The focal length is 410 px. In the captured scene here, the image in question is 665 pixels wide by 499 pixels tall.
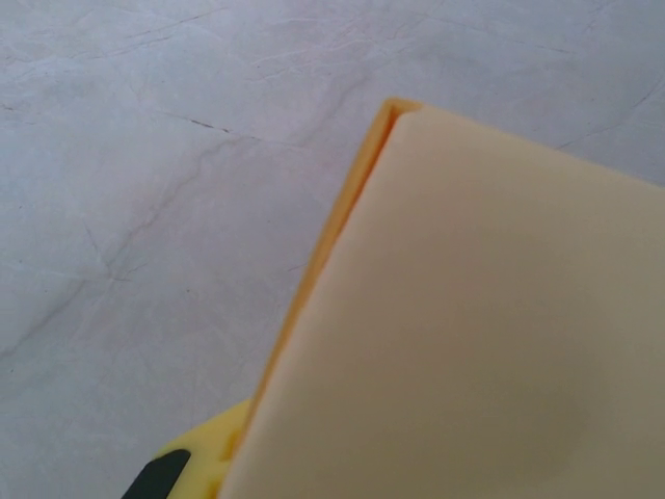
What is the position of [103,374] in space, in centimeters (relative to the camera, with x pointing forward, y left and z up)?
(13.7, 7.5, -4.2)

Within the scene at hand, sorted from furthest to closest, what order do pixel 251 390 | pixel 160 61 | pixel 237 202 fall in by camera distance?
pixel 160 61, pixel 237 202, pixel 251 390

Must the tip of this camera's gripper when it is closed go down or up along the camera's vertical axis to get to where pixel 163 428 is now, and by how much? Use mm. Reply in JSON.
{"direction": "down", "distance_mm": 21}

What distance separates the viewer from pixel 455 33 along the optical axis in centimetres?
16.5

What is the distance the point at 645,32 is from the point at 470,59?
6.6 centimetres

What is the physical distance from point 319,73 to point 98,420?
15.0 cm

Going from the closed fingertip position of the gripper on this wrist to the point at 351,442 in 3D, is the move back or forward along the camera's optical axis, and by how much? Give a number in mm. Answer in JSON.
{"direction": "back", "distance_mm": 36}

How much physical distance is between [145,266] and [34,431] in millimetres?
64

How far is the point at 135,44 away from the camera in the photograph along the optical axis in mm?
183

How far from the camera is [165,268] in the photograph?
146 mm

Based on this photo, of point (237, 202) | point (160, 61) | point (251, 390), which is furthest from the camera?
point (160, 61)

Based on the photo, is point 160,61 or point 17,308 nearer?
point 17,308

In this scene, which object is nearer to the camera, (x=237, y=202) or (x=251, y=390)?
(x=251, y=390)

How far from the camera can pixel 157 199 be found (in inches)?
6.13

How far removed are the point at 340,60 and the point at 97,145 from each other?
10.6cm

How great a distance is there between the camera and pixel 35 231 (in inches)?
6.20

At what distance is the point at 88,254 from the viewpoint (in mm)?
152

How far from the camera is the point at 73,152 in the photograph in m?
0.167

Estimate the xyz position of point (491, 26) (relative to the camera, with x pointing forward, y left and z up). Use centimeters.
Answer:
(16.4, -6.7, 9.1)

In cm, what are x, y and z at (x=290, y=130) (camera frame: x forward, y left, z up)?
(15.9, 1.4, 4.7)

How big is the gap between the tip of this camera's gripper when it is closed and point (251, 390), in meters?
0.045

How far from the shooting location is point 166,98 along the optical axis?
0.560 feet

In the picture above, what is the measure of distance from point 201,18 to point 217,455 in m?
0.187

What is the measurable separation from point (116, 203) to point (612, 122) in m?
0.186

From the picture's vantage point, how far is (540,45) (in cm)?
15.8

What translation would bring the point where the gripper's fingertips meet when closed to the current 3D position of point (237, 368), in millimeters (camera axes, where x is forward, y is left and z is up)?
(40, 30, -3)

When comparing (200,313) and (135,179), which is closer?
(200,313)
